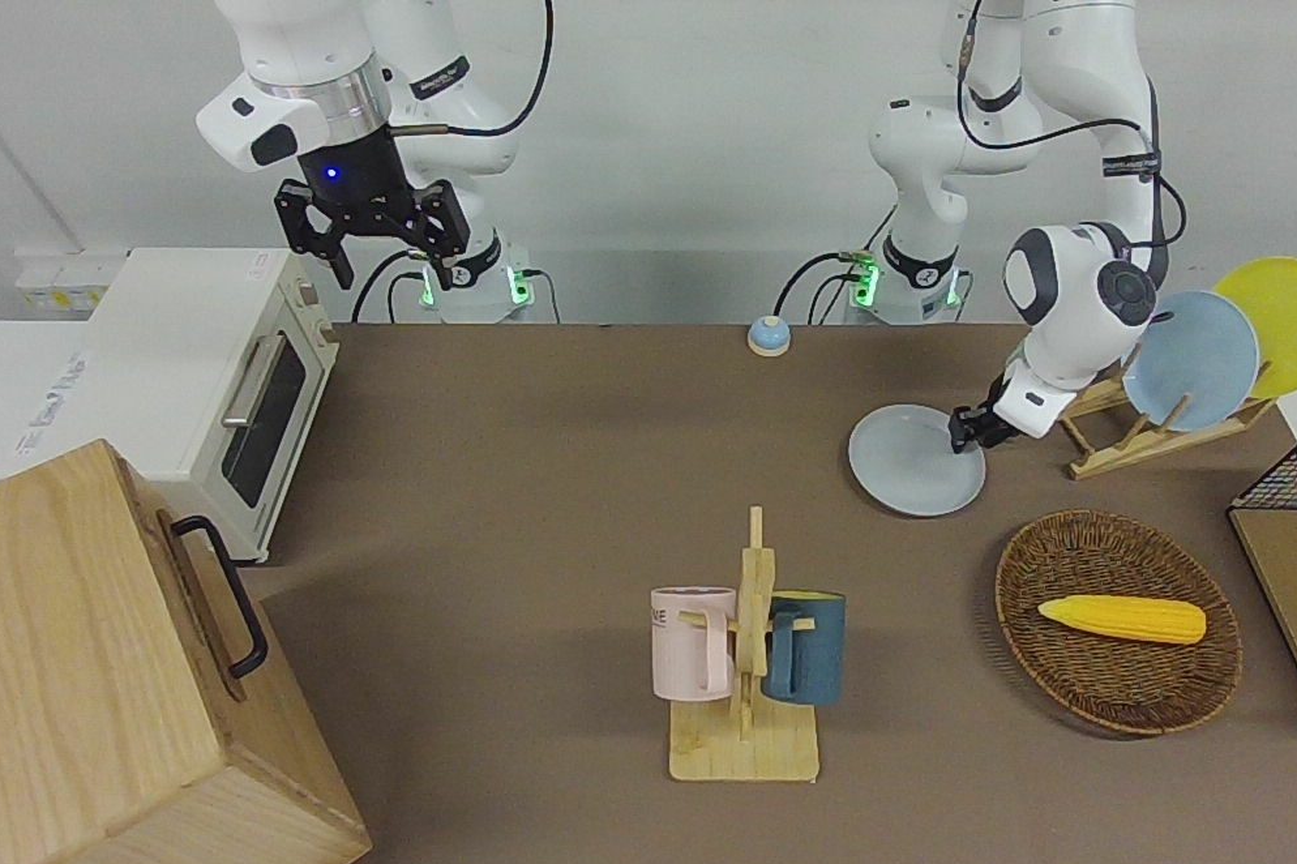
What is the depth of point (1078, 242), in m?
0.869
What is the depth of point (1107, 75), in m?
0.822
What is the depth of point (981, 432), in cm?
105.4
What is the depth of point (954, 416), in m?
1.038
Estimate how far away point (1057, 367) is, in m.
0.890
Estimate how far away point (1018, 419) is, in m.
0.918
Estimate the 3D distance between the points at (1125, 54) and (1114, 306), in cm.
26.2
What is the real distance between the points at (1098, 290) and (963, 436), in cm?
28.9
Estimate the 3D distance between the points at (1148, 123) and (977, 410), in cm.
36.5
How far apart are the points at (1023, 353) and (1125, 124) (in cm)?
26.0
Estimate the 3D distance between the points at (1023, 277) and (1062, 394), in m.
0.143
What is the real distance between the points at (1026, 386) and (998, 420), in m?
0.114
